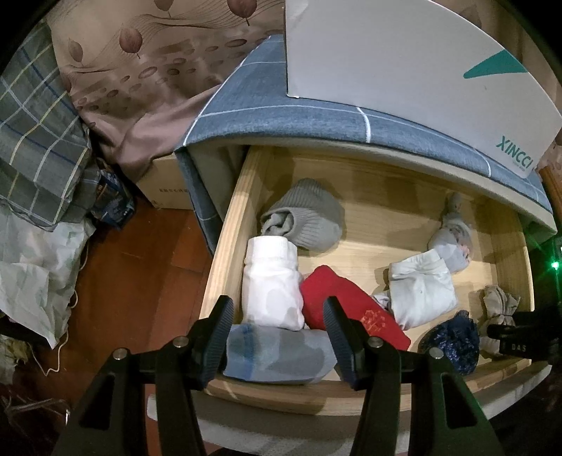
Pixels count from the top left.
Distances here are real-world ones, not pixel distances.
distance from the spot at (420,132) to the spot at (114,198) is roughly 30.7 inches
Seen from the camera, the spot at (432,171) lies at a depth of 4.9 inches.
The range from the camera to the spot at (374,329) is 6.5 inches.
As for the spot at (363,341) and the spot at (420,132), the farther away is the spot at (420,132).
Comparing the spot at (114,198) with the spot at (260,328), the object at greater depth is the spot at (114,198).
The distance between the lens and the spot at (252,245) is 7.8 inches.
